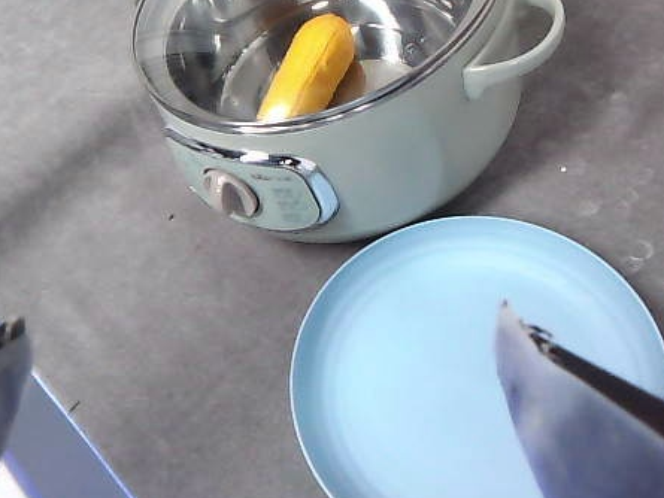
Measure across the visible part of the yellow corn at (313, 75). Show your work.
Real size ≈ 4.5 cm
Endpoints: (283, 60), (338, 89)
Size in pixels = sqrt((338 - 283)^2 + (89 - 60)^2) = 62 px
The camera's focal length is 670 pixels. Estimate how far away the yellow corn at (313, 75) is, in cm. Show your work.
Depth = focal length * real size / size in pixels = 670 * 4.5 / 62 = 48.6 cm
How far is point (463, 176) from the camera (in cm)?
42.6
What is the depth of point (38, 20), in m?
0.78
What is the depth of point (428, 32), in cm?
49.0
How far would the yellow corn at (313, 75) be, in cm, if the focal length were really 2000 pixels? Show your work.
Depth = focal length * real size / size in pixels = 2000 * 4.5 / 62 = 145.2 cm
